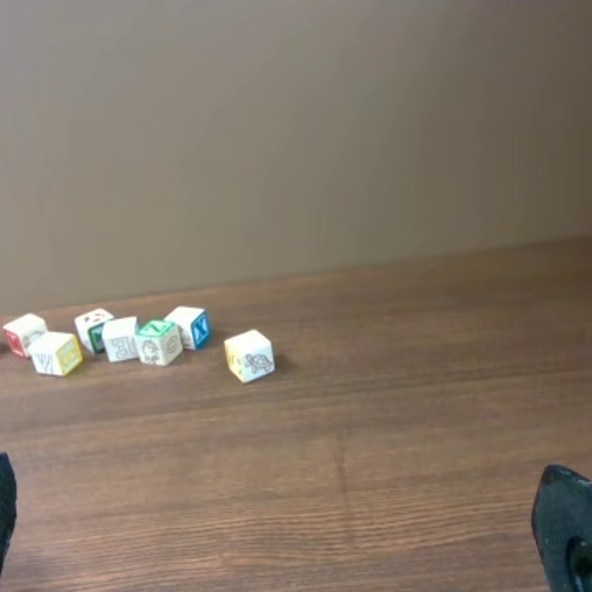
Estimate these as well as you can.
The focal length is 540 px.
Q: If the outline-printed cube at (158,342) drifted to the left in the image, would it gain clearance from the whitish wooden cube at (250,352)?
A: Yes.
Q: Gripper's leading side when heading for the outline-printed cube at (158,342), camera view: right or left?
A: Left.
